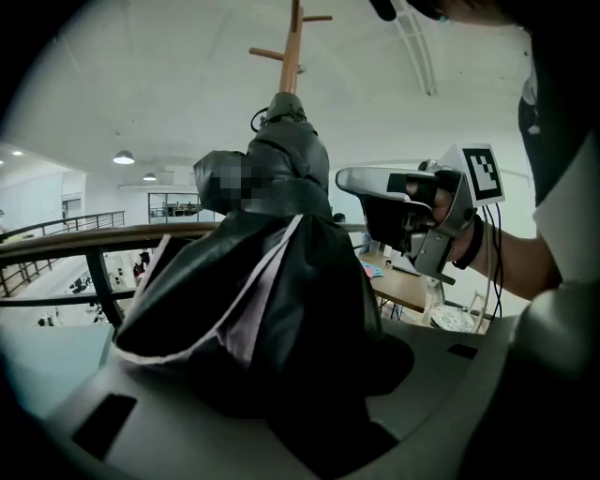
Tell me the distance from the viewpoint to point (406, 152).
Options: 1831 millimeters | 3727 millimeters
1831 millimeters
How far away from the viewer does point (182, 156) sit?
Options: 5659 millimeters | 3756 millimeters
3756 millimeters
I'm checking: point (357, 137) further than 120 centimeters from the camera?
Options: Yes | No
Yes
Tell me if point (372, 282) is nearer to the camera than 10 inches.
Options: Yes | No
No
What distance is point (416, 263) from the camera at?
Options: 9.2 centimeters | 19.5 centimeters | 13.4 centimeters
13.4 centimeters
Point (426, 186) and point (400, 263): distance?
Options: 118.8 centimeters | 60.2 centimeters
118.8 centimeters
